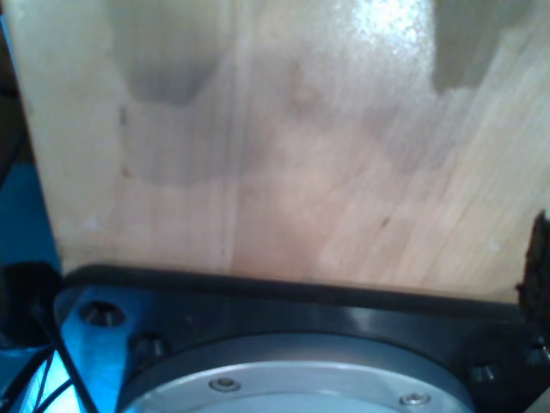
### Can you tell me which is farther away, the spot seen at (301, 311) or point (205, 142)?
the spot seen at (301, 311)

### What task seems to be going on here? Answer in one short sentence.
No clear task can be seen, as the view shows only a mostly bare surface and some equipment.

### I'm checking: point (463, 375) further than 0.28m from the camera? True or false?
false

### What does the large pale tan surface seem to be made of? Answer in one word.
Wood

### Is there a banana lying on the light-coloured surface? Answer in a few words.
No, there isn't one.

